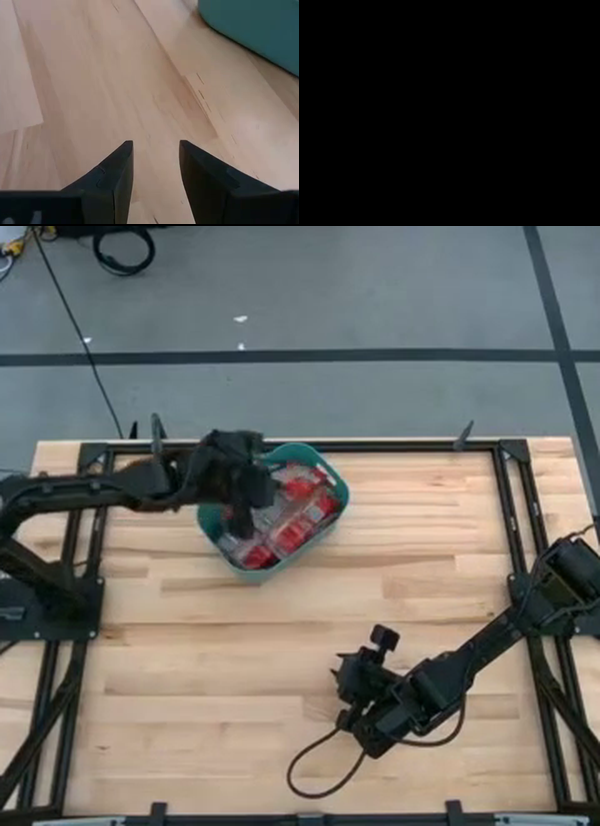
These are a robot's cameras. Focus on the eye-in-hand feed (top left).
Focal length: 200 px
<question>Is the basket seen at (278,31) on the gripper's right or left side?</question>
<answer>Going by the photo, right.</answer>
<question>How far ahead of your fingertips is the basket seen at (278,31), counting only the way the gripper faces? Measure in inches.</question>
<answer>Still 6.4 inches.</answer>
